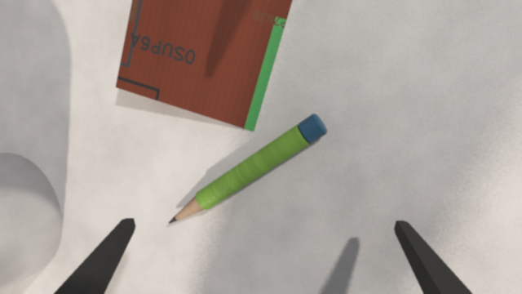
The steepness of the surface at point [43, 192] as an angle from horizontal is 84 degrees.
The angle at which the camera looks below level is 71 degrees.
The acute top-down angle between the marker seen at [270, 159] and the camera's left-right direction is 34 degrees.
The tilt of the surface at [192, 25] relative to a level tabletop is 9 degrees.
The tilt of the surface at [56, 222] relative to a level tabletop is 84 degrees.
